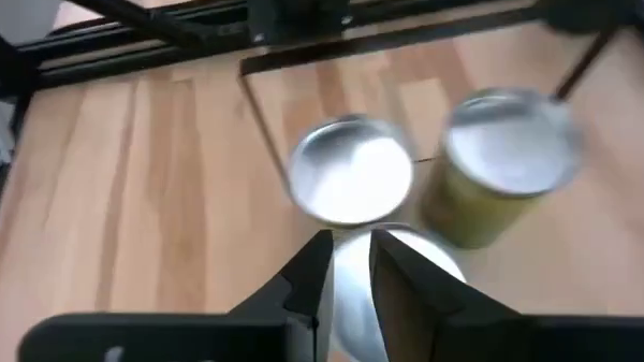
What depth does the camera see the silver can tops at (354, 183) at?
[A] 5cm
[B] 18cm
[C] 34cm
[D] 10cm
[B]
What's the camera's distance to pixel (121, 308)?
[A] 16cm
[B] 30cm
[C] 59cm
[B]
what is distance of pixel (390, 101) to the camera
[A] 38cm
[B] 21cm
[A]
Range to pixel (186, 4)?
[A] 47cm
[B] 169cm
[C] 89cm
[D] 25cm
[A]
Camera-wise, pixel (384, 163) or pixel (465, 347), which is closer?
[A] pixel (384, 163)
[B] pixel (465, 347)
[B]
Pick the nearer of pixel (523, 226) and pixel (9, 18).
[A] pixel (9, 18)
[B] pixel (523, 226)
[B]
Estimate the distance that separates pixel (186, 4) and the silver can tops at (354, 183).
[A] 28cm
[B] 43cm
[C] 18cm
[B]
